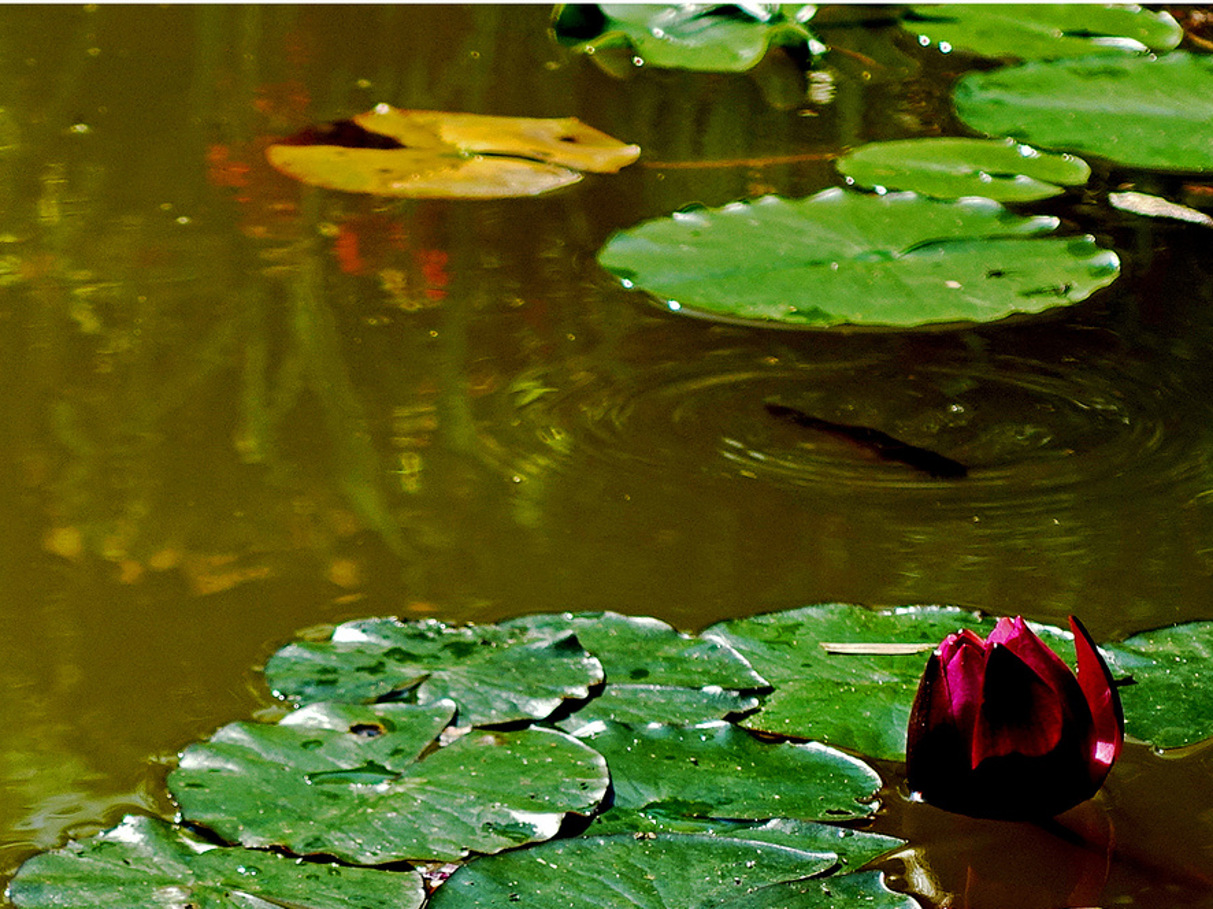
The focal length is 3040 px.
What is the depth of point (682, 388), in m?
1.334
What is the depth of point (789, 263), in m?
1.430
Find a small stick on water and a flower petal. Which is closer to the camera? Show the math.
Small stick on water: pixel (874, 444), depth ≈ 128.5 cm
Flower petal: pixel (1098, 700), depth ≈ 101.1 cm
Depths: 101.1 < 128.5
Closer: flower petal
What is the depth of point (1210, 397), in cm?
132.5
